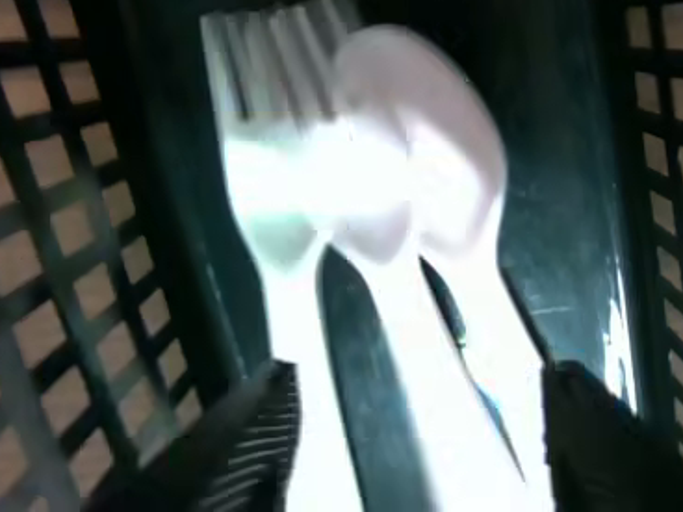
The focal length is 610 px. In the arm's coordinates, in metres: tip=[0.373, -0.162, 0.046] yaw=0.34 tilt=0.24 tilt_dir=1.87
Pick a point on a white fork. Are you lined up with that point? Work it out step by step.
White fork: pixel (260, 130)
Spot straight below the gripper: (405, 275)
Offset right in the image ≈ -0.030 m
Offset up in the image ≈ 0.036 m
Image right, in the arm's axes = (cos(yaw), sin(yaw)) = (cos(0.34), sin(0.34)) = (0.943, 0.333)
Image up, in the arm's axes = (-sin(yaw), cos(yaw)) = (-0.333, 0.943)
Move = offset right × image right + offset up × image up = -0.030 × (0.943, 0.333) + 0.036 × (-0.333, 0.943) = (-0.040, 0.024) m
New position = tip + move = (0.373, -0.162) + (-0.040, 0.024) = (0.333, -0.138) m
Distance to move = √((-0.040)² + 0.024²) = 0.047 m
Lined up (within 0.02 m)? 0.047 ≥ 0.02, so no
